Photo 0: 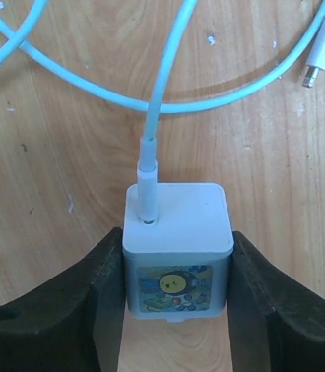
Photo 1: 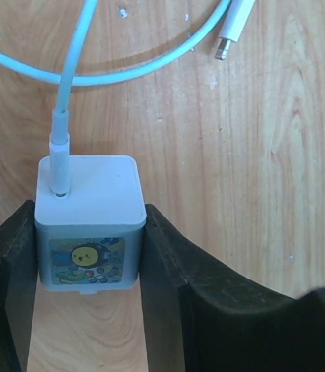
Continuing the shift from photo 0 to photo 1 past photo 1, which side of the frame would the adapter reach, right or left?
left
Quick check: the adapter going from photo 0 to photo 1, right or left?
left
